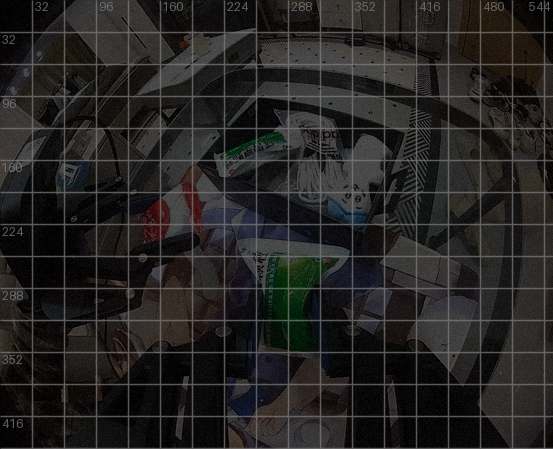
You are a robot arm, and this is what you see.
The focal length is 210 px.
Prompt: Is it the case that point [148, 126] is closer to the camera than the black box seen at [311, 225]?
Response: nope

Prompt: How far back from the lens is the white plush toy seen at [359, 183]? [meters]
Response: 0.180

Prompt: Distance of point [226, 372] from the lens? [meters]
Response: 0.065

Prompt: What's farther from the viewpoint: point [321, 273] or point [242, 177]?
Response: point [242, 177]

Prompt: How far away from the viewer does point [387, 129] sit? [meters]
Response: 0.183

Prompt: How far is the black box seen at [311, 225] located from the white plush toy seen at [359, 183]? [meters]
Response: 0.060

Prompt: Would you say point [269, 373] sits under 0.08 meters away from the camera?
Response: nope

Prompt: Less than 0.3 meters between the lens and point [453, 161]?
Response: nope

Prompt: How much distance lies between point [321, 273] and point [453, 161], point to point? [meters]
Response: 0.929

